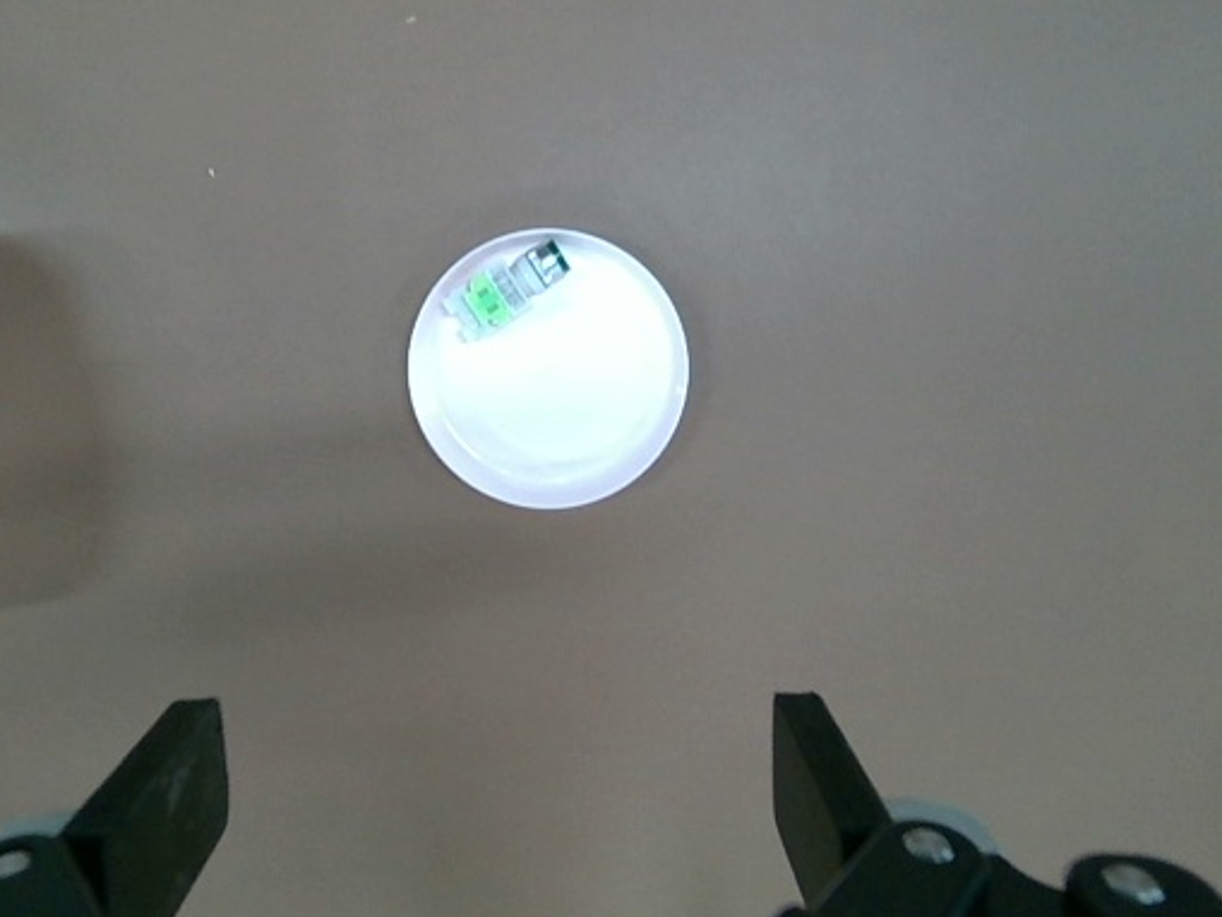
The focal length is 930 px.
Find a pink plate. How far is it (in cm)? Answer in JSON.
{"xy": [550, 370], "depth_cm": 62.3}
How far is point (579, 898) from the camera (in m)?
0.662
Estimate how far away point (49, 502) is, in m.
0.644
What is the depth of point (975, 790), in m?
0.647
